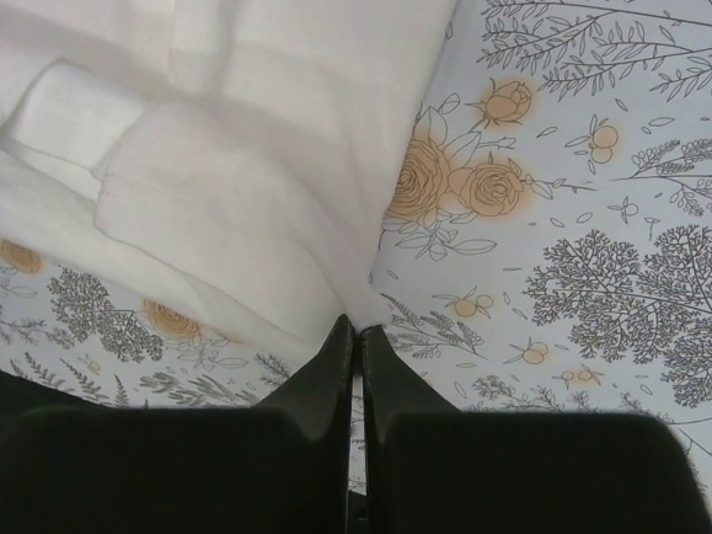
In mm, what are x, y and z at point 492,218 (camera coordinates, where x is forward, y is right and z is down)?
(233, 66, -24)

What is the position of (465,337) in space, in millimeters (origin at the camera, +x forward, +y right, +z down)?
(267, 61, 39)

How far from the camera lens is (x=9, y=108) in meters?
0.170

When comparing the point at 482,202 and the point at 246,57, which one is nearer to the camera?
the point at 246,57

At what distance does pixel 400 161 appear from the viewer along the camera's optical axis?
8.60 inches

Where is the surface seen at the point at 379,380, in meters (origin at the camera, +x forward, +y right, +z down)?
(0.092, 0.004, 0.022)

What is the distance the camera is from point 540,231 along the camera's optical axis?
23.1 cm

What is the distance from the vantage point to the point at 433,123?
0.218 metres

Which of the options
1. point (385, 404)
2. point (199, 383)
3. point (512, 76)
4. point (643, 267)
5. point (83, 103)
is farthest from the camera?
point (199, 383)

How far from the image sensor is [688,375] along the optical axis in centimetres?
24.9

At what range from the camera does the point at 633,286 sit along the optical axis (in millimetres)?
233

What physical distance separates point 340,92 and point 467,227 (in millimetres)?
88

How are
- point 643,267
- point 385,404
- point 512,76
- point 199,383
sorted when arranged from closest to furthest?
point 385,404, point 512,76, point 643,267, point 199,383

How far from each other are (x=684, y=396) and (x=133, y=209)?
283 millimetres

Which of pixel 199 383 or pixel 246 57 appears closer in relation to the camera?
pixel 246 57

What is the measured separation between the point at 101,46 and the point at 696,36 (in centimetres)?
25.0

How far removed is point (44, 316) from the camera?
0.331m

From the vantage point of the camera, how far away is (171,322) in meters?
0.308

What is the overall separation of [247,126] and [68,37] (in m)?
0.092

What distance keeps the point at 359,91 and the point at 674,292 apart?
6.99 inches

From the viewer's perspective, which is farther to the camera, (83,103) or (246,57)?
(246,57)

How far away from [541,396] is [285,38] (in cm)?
23.0

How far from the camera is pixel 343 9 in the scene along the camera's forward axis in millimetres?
197
